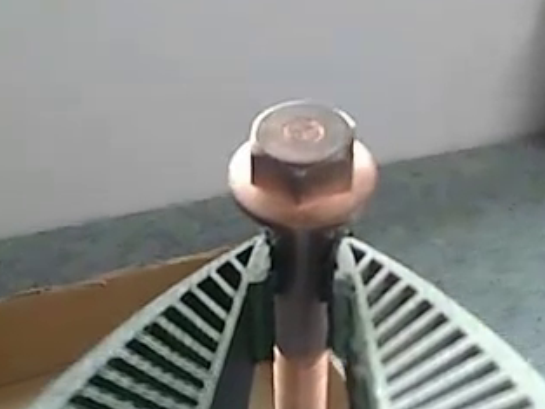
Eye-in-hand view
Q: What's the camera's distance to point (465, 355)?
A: 0.10 m.
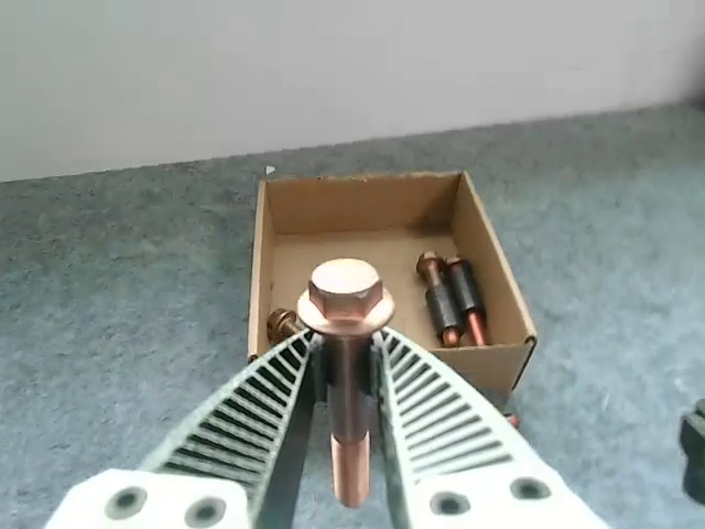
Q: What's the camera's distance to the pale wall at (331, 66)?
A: 0.42 m.
